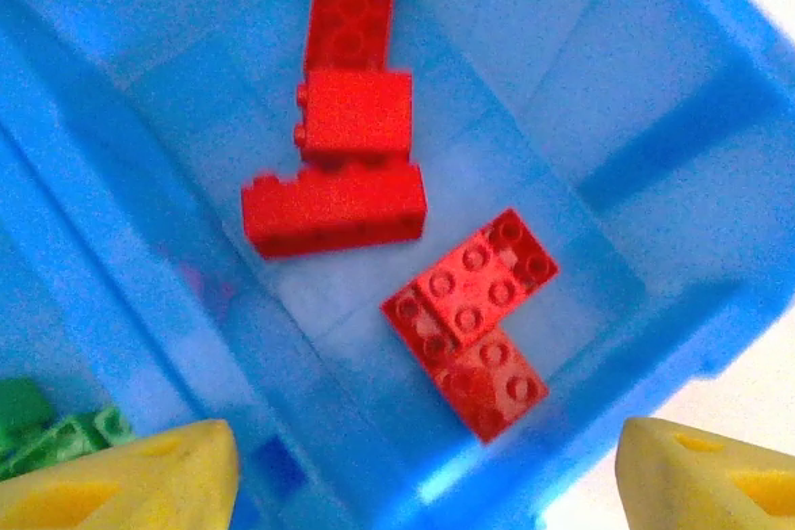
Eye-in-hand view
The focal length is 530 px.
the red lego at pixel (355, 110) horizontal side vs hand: Left.
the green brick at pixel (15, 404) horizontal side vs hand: Left.
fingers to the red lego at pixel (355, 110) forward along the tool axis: 125 mm.
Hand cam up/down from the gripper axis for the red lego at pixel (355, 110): Up.
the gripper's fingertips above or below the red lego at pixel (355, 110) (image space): Below.
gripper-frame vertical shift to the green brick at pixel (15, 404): Down 54 mm.
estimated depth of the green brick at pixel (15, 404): 180 mm.
